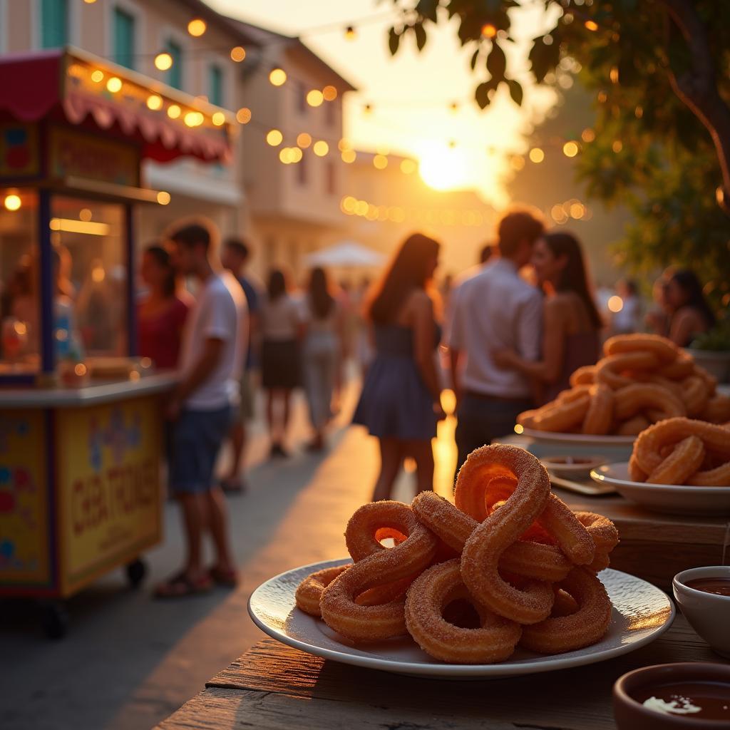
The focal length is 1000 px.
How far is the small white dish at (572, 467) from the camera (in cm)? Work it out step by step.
Opposite edges: (540, 461), (605, 462)
Real size ≈ 16.8 cm
Size in pixels = √((605 − 540)² + (462 − 461)²) = 65 px
Distance = focal length × real size ÷ size in pixels = 1000 × 16.8 ÷ 65 = 258.5 cm
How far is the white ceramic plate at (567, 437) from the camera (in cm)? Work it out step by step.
Opposite edges: (515, 431), (633, 443)
Real size ≈ 34.6 cm
Size in pixels = √((633 − 515)² + (443 − 431)²) = 119 px
Distance = focal length × real size ÷ size in pixels = 1000 × 34.6 ÷ 119 = 290.8 cm
